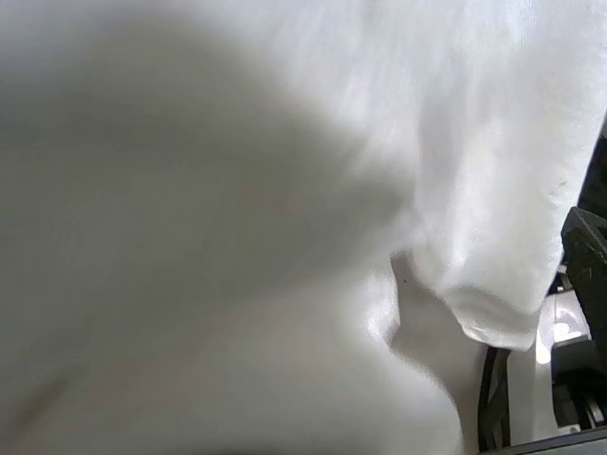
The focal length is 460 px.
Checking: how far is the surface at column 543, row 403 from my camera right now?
About 0.792 m
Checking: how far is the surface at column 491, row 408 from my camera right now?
About 0.876 m
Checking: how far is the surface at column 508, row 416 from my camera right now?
About 0.825 m
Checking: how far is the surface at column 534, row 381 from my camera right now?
About 0.809 m
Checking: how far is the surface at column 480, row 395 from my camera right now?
About 0.970 m
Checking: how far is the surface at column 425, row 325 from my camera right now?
About 1.123 m
